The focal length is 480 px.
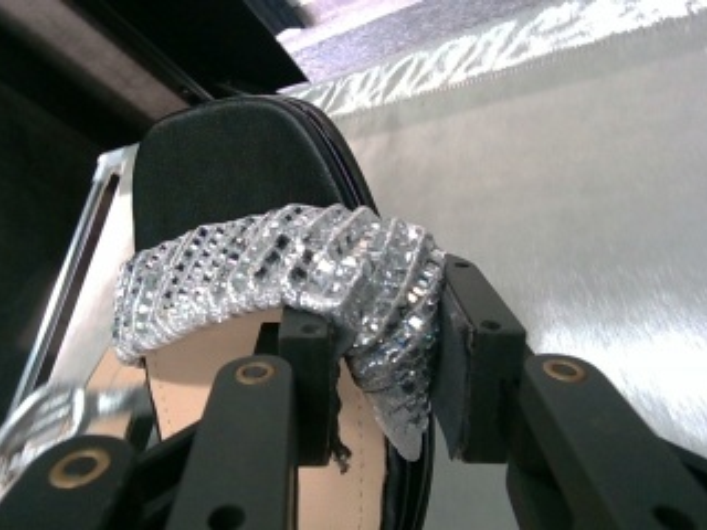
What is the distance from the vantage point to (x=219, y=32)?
126.5 centimetres

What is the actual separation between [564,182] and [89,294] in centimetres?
31.2

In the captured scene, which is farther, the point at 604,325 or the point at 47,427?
the point at 47,427

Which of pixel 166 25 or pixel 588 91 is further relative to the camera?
pixel 166 25

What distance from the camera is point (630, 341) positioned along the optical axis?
156 mm

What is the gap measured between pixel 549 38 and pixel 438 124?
0.06 metres

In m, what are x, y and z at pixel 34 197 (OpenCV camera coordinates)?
(-0.791, -0.167, 1.157)

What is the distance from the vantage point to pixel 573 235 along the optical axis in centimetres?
17.8

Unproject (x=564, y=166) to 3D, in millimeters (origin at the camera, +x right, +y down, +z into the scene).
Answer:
(82, -38, 190)

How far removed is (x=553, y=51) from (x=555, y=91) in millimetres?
20

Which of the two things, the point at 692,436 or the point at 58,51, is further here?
the point at 58,51

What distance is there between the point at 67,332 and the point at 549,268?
31.7 centimetres

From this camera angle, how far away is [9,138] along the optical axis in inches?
43.81

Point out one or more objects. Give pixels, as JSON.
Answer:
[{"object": "toe strap", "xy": [270, 270]}]

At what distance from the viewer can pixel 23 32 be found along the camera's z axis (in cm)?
115.5

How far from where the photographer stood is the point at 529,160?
199mm

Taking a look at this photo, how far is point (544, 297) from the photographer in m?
0.17

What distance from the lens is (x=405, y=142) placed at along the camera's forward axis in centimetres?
23.6
